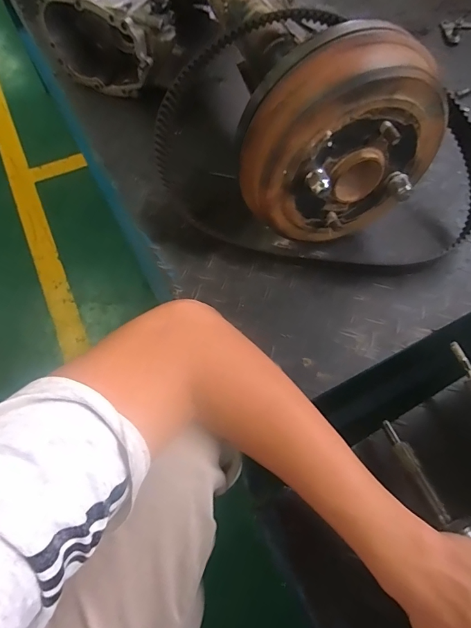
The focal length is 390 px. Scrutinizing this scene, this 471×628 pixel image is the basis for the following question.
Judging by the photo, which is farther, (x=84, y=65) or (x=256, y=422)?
(x=84, y=65)

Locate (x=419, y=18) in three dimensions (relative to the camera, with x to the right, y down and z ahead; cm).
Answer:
(37.7, -60.1, 81.5)

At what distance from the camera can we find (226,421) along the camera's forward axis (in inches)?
11.75

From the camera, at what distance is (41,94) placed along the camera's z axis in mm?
1997

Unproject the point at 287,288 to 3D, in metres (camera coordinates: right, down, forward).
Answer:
(0.067, -0.031, 0.503)

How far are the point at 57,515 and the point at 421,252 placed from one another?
48.5 cm

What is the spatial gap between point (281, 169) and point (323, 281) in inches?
6.48

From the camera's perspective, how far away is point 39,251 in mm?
1416

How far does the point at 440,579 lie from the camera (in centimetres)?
27.3

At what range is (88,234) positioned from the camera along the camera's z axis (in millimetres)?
1430

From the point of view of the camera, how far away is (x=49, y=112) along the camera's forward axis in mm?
2026

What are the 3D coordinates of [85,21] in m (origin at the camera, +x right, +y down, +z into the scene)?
(-0.248, -0.485, 0.690)

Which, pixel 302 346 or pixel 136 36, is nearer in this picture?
pixel 302 346

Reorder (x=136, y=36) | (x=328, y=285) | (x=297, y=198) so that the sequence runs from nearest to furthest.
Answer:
(x=297, y=198) → (x=328, y=285) → (x=136, y=36)

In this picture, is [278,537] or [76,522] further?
[278,537]

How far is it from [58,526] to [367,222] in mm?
462

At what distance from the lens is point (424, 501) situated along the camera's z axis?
34.6cm

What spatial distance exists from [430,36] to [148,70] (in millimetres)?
557

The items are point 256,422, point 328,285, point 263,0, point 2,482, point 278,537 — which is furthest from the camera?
point 263,0

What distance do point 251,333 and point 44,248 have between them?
119.8 centimetres

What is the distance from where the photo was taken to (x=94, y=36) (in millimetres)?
703

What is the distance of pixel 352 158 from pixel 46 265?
124.1 centimetres

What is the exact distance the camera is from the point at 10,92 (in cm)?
196.8
